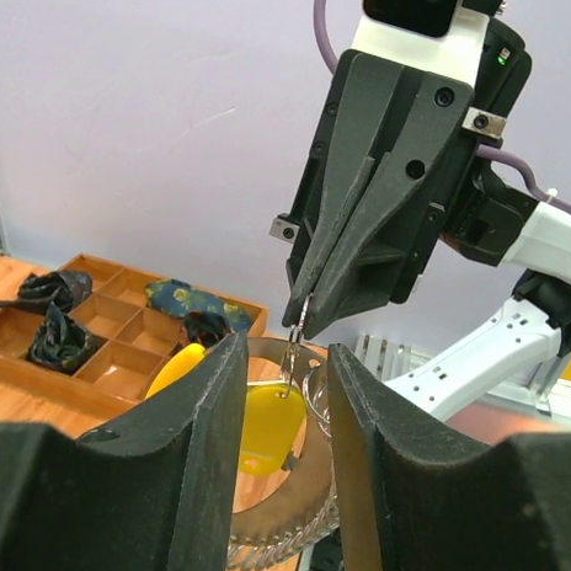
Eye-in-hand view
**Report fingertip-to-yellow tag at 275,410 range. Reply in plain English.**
Distance is 1.0 inches.

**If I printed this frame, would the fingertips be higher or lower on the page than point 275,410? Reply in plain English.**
The fingertips are higher in the frame.

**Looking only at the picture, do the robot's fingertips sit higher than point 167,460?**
Yes.

